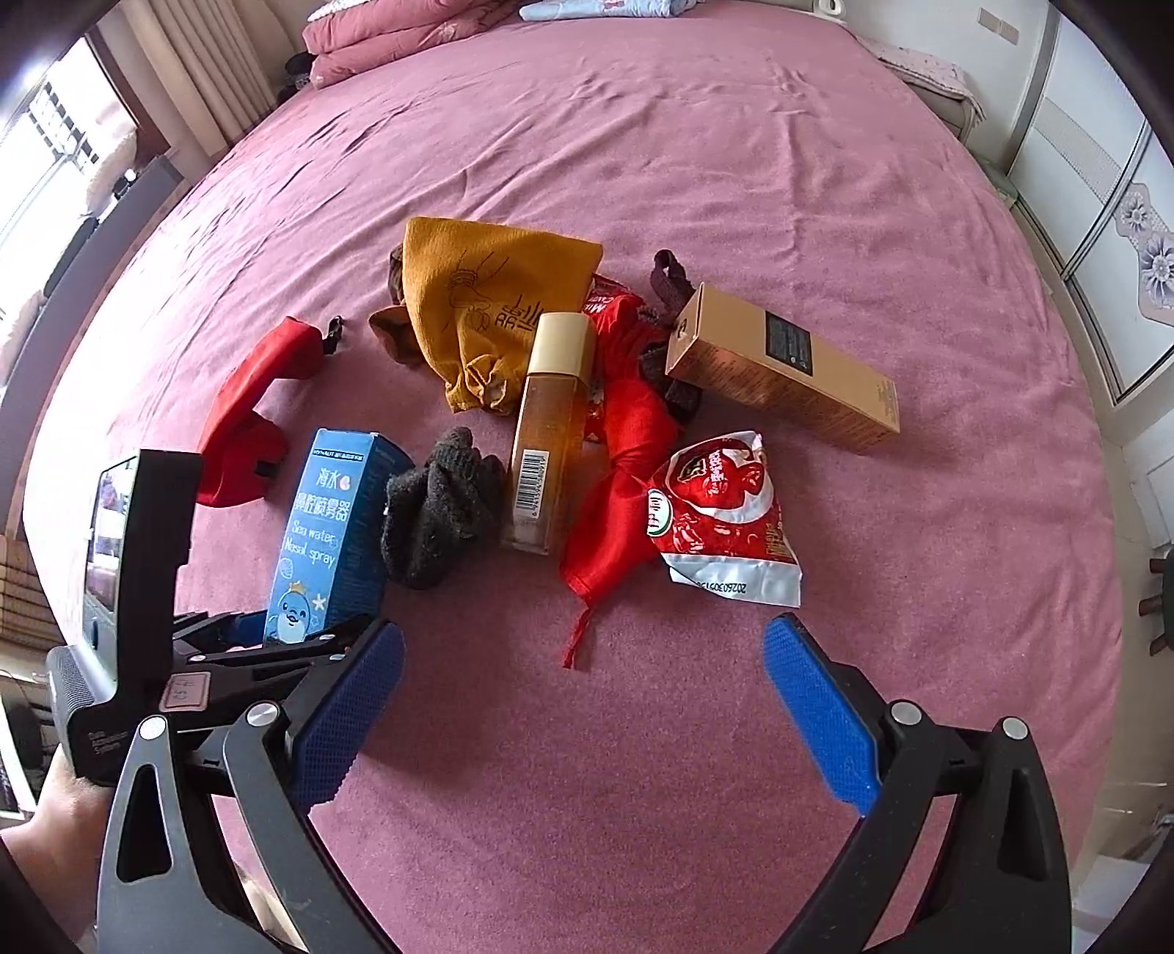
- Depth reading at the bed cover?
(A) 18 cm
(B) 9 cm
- A
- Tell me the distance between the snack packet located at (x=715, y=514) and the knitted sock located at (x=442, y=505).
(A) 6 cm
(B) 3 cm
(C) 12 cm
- C
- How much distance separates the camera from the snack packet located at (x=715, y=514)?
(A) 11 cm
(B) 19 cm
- B
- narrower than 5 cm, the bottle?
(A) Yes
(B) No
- A
